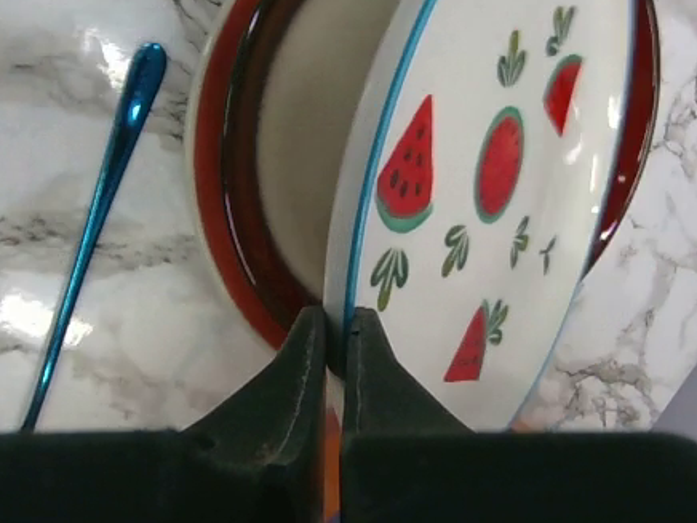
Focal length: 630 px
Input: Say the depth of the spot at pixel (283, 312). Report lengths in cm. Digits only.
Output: 24.4
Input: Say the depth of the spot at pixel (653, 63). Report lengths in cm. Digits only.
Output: 27.0
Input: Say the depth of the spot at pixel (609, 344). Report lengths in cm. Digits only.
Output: 39.9
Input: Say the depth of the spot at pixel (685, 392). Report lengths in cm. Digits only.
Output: 47.5
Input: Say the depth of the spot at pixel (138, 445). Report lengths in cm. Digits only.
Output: 3.5
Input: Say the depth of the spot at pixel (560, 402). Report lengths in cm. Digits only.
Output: 39.6
